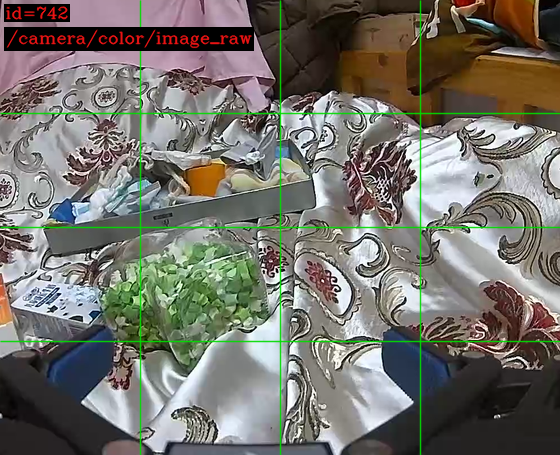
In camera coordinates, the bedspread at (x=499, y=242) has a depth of 33 centimeters.
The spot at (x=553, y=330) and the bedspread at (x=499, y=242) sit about 11 centimeters from each other.
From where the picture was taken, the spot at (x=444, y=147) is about 42 centimeters away.
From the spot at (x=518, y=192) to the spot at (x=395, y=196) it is 17 centimeters.
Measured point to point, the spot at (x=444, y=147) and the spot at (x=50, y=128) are 69 centimeters apart.
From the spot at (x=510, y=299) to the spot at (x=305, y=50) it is 76 centimeters.
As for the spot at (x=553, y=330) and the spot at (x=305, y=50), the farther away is the spot at (x=305, y=50).
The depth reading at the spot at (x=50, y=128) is 71 centimeters.
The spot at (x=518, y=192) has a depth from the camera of 32 centimeters.
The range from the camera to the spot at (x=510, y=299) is 26 centimeters.
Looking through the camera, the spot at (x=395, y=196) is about 47 centimeters away.
